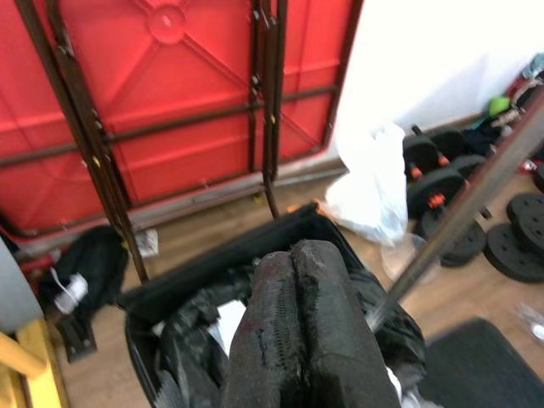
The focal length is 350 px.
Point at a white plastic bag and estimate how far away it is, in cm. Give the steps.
Pixel: (365, 200)
Endpoints: (363, 134), (367, 238)
Size in the image = √((367 - 363)² + (238 - 134)²) = 104 px
Actual size ≈ 30.4 cm
Depth = focal length · actual size / size in the image = 350 · 30.4 / 104 = 102.3 cm
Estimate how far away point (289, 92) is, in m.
0.813
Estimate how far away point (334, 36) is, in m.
0.764
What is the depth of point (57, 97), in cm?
51.7
